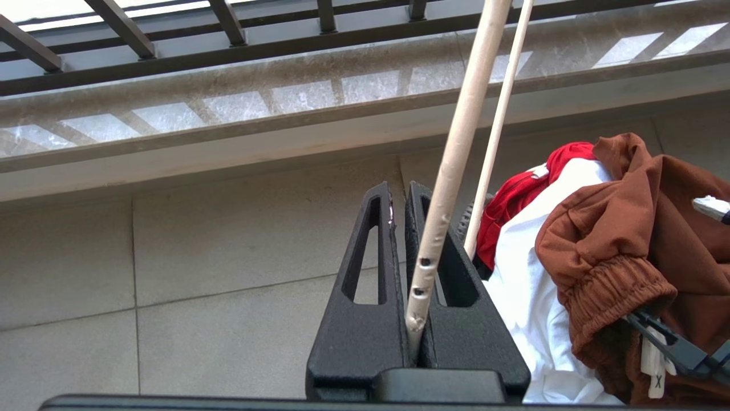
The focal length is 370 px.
Say the depth of the point at [528, 178]. Answer in inches. No need to be exact.
Answer: 18in.
Which is at less depth: the point at [657, 107] or the point at [155, 73]?
Answer: The point at [155, 73].
which is nearer, the point at [118, 43] or the point at [694, 345]
Answer: The point at [694, 345].
How far into the scene is the point at [259, 20], counting from the camera? Answer in inches. No need to be exact.
Answer: 21in.
Is the point at [117, 277] nearer than 60in to the camera or not?
Answer: Yep.
What is the direct line distance between the point at [117, 277] and the point at [259, 20]? Answer in inches. No need to be exact.
Answer: 24in.
